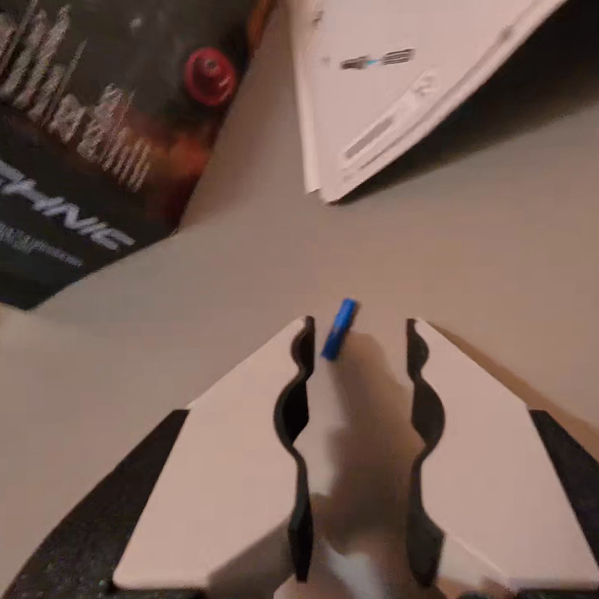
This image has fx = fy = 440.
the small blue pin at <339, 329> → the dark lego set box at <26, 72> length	12 centimetres
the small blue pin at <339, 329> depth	16 centimetres
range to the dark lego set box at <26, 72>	16 centimetres
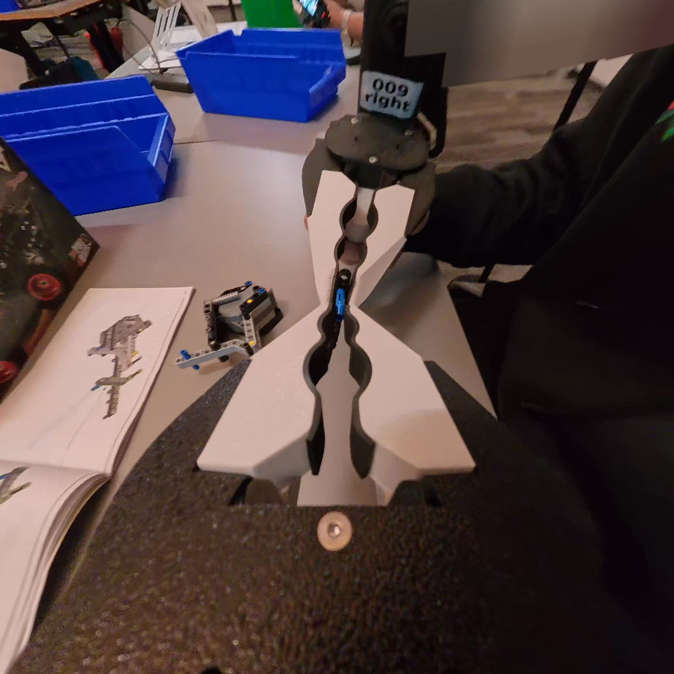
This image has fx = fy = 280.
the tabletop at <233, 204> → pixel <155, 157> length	12 centimetres
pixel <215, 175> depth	48 centimetres
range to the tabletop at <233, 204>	42 centimetres
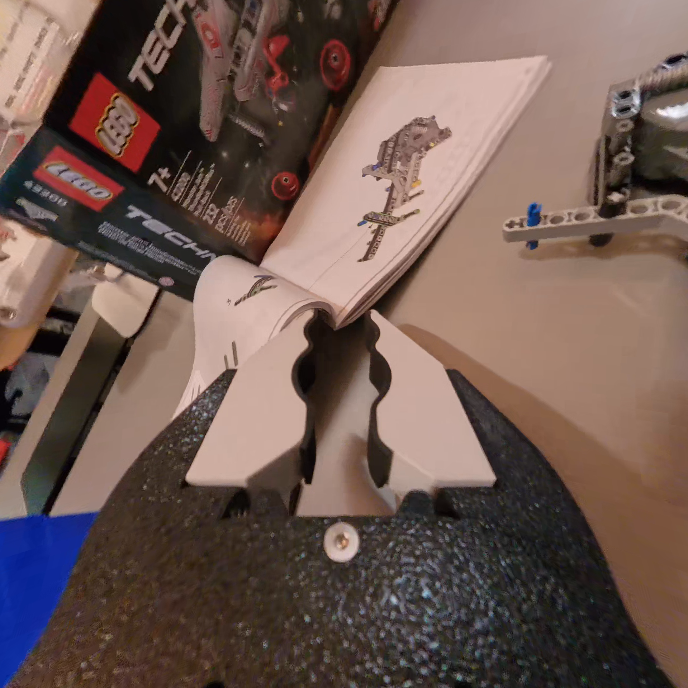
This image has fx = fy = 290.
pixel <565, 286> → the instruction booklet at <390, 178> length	13 centimetres
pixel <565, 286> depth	14 centimetres
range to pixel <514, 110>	17 centimetres
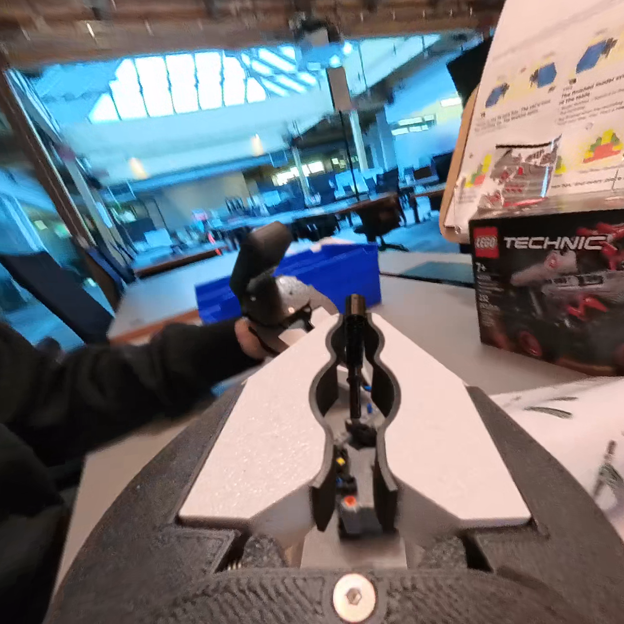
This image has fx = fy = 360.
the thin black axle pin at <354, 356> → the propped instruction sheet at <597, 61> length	47 centimetres
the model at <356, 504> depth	20 centimetres
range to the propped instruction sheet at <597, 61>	38 centimetres
